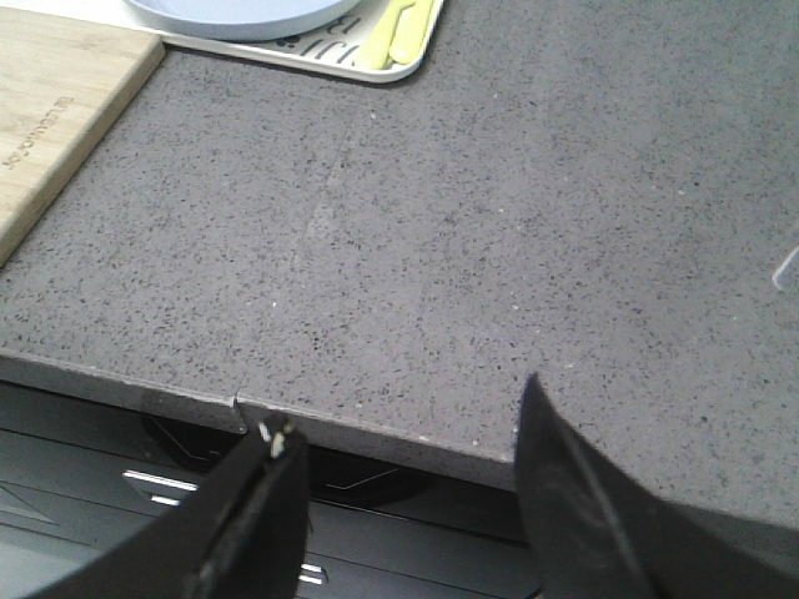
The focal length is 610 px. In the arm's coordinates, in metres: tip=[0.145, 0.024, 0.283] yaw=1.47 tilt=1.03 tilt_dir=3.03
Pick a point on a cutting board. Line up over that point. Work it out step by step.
Cutting board: pixel (70, 71)
Going straight down, the gripper lands: below the image
Offset right in the image ≈ -0.227 m
Offset up in the image ≈ 0.339 m
Image right, in the arm's axes = (cos(yaw), sin(yaw)) = (cos(1.47), sin(1.47)) = (0.101, 0.995)
Image up, in the arm's axes = (-sin(yaw), cos(yaw)) = (-0.995, 0.101)
Move = offset right * image right + offset up * image up = -0.227 * (0.101, 0.995) + 0.339 * (-0.995, 0.101) = (-0.360, -0.192) m
Goal = tip + move = (0.145, 0.024) + (-0.360, -0.192) = (-0.215, -0.168) m
Distance to move = sqrt((-0.360)^2 + (-0.192)^2) = 0.408 m
Lined up before moving (within 0.02 m)? 0.408 >= 0.02, so no
